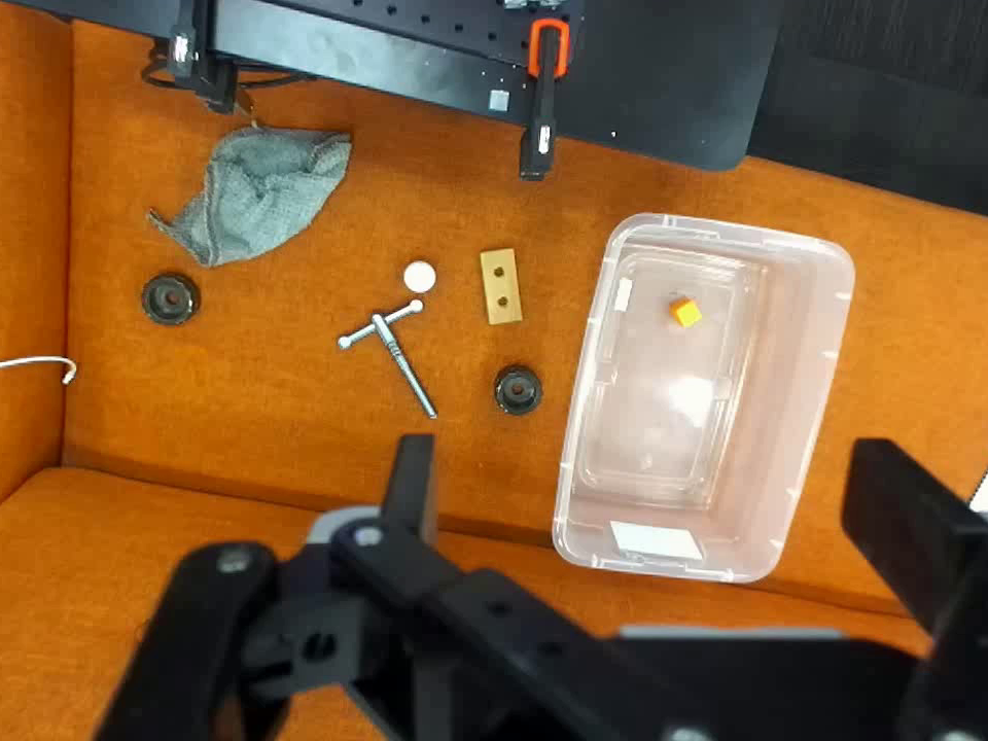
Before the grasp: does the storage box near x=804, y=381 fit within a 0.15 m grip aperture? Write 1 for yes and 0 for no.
0

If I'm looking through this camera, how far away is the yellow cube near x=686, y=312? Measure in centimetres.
That's 90.2 cm.

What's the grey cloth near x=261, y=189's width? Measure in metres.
I'd estimate 0.130 m.

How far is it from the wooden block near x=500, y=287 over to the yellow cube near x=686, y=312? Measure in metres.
Just about 0.225 m.

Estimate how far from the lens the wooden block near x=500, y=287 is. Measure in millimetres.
I'd say 897 mm.

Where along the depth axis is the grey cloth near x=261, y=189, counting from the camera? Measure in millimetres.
It's roughly 852 mm from the lens.

